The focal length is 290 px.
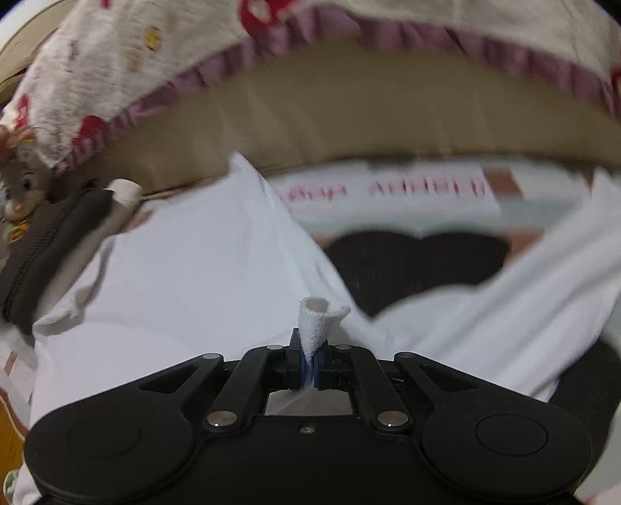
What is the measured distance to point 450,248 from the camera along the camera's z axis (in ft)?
0.838

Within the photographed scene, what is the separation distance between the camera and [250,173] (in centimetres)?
43.2

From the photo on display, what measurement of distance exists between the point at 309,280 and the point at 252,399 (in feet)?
0.667

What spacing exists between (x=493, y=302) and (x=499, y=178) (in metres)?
0.205

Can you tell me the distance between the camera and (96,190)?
0.438m

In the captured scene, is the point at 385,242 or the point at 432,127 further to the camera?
the point at 432,127

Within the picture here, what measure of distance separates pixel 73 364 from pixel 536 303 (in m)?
0.544

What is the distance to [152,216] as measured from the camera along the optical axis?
1.620 ft

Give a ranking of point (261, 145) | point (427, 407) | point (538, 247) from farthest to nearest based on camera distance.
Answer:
1. point (261, 145)
2. point (538, 247)
3. point (427, 407)

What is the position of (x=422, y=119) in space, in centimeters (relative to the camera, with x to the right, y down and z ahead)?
(16.3, -21.0, 34.6)

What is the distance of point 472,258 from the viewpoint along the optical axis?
9.43 inches

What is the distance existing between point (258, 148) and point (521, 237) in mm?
407

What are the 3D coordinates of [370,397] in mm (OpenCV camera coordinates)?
(15, 32, 64)

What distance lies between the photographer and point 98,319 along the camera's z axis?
33.5 cm

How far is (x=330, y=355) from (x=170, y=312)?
0.259 metres

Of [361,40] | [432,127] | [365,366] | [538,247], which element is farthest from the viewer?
[432,127]

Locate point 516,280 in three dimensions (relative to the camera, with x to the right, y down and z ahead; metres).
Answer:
(0.188, 0.011, 0.209)

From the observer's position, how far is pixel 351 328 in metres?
0.218

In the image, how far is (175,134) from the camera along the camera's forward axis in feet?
1.492

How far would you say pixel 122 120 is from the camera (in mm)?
419

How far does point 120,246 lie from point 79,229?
0.092 metres
